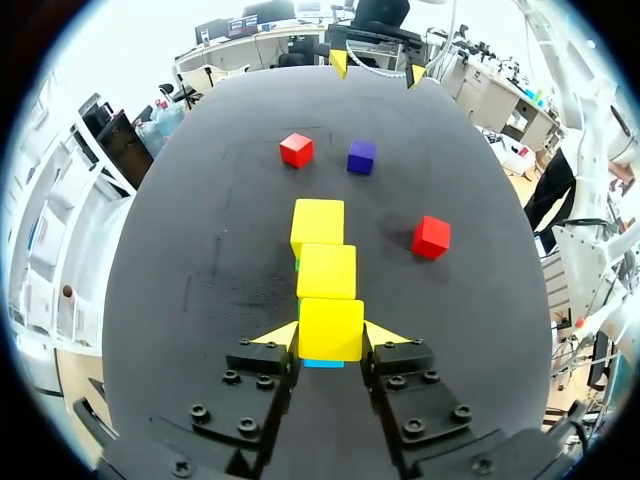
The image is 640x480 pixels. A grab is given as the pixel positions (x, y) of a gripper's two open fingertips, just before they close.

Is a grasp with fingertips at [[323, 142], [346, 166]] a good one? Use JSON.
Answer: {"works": false, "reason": "finger_hits_object"}

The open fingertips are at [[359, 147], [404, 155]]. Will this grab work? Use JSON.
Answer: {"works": false, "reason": "slips"}

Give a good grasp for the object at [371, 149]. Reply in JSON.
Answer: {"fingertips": [[340, 159], [380, 165]]}

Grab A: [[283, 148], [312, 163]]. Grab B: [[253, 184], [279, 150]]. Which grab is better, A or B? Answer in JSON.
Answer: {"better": "A", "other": "slips"}

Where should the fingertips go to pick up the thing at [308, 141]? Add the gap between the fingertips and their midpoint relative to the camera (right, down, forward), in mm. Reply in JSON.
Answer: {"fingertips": [[278, 169], [315, 143]], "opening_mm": 67, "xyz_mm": [-42, -118, 260]}

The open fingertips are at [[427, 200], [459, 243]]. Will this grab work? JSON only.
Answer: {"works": false, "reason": "misses"}

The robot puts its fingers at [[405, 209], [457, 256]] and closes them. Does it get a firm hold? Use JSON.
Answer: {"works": true}

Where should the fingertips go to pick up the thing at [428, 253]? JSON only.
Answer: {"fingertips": [[411, 218], [444, 265]]}

